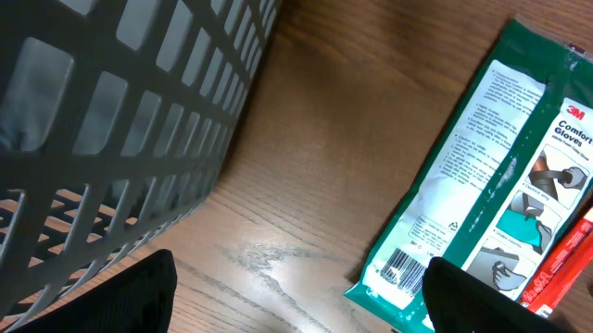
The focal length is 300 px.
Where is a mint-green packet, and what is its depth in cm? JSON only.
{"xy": [507, 169], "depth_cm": 26.4}
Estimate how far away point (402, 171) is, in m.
0.29
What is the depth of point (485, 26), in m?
0.29
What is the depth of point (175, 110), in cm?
14.5
